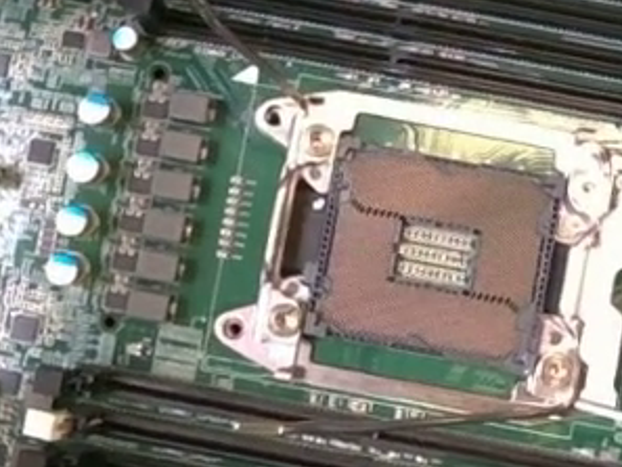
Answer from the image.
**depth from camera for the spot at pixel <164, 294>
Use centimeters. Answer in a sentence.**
The depth is 20.9 centimeters.

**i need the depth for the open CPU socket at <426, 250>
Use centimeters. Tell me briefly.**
Roughly 21.2 centimeters.

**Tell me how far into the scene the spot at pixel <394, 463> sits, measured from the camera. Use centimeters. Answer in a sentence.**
The depth is 21.0 centimeters.

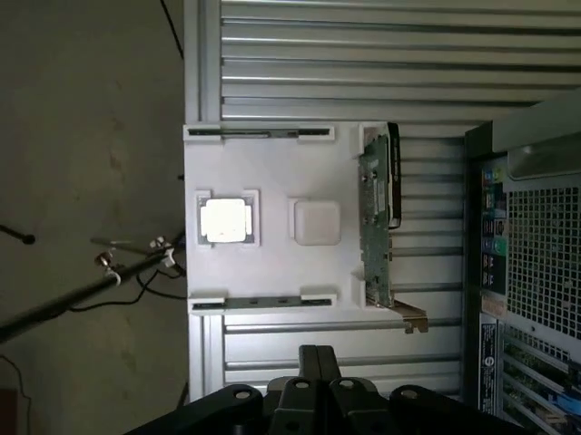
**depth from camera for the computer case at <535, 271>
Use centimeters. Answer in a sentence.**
The depth is 29.7 centimeters.

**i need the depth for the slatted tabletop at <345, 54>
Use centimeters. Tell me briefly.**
Roughly 37.7 centimeters.

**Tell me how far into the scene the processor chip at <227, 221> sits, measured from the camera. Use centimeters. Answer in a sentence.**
The depth is 35.2 centimeters.

